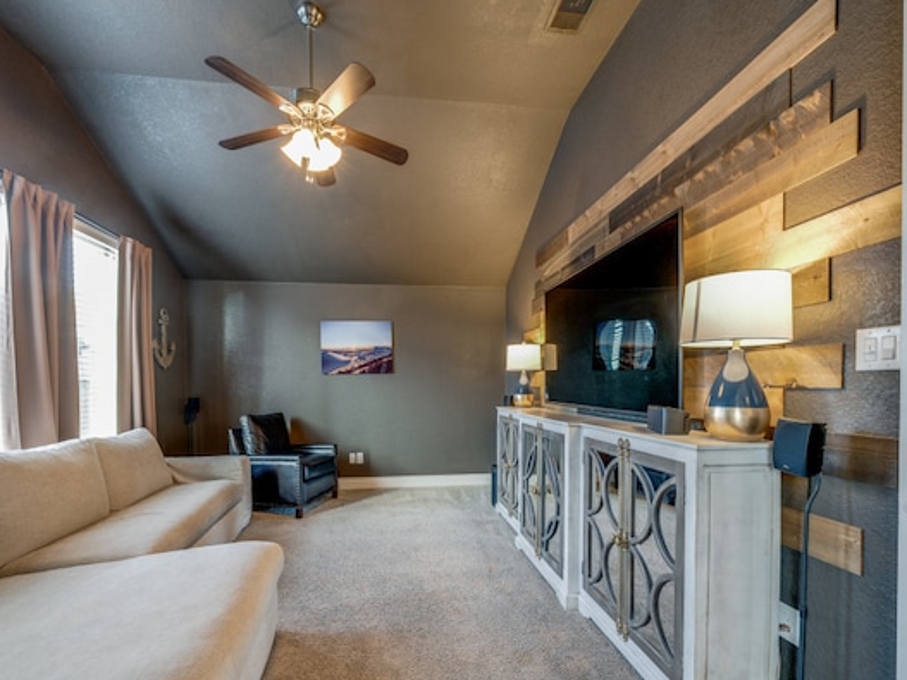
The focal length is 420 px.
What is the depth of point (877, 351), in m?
1.161
